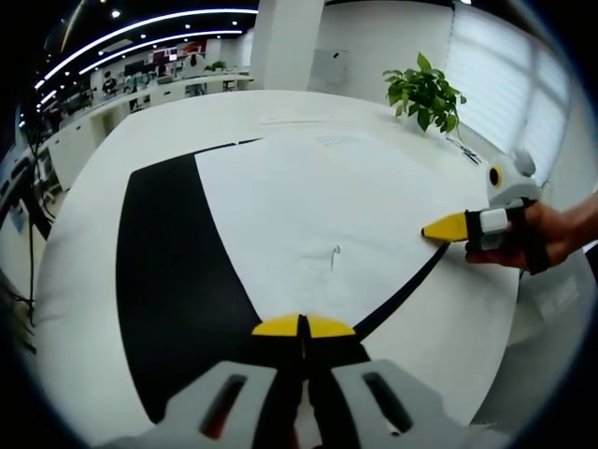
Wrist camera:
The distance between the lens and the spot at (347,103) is 834mm.
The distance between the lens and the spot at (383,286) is 143mm.
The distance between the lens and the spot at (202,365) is 89mm.
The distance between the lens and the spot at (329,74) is 2562mm.
